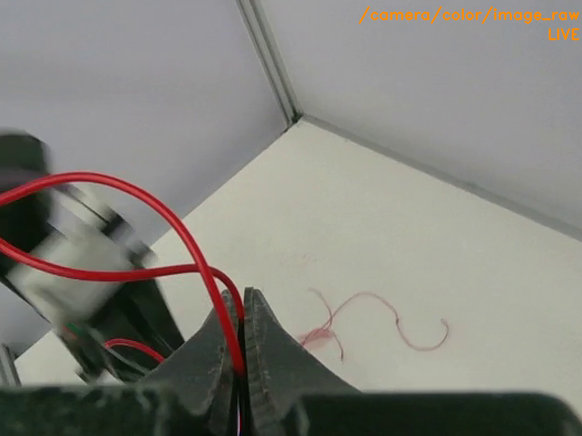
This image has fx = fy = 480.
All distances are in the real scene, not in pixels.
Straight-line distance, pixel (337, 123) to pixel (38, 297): 0.696 metres.
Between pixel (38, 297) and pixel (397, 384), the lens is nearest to pixel (38, 297).
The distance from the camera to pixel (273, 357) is 0.088 metres.
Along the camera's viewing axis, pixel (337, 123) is 0.912 metres out.
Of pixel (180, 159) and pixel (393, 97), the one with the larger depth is pixel (180, 159).
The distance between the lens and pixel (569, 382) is 0.511 metres.
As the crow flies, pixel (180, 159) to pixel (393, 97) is 0.401 metres.
